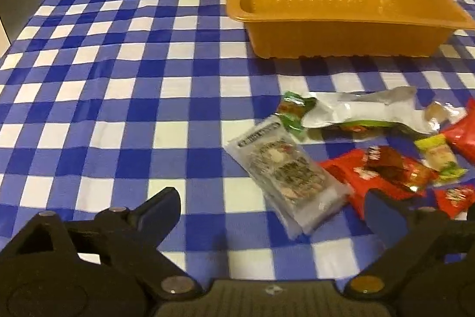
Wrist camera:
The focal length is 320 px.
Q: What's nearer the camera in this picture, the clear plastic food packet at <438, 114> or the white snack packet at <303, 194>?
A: The white snack packet
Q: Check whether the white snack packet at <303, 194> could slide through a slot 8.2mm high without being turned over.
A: No
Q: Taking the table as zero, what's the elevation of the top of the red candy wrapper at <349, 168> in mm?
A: 27mm
